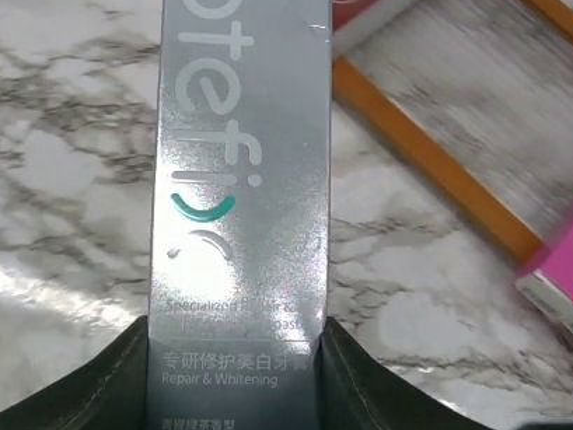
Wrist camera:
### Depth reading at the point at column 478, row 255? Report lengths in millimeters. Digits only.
388

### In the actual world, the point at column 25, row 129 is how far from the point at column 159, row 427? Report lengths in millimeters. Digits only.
312

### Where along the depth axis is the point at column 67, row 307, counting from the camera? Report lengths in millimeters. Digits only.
337

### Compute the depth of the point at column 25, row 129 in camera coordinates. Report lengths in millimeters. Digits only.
371

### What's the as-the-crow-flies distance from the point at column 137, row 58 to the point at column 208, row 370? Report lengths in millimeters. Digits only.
327

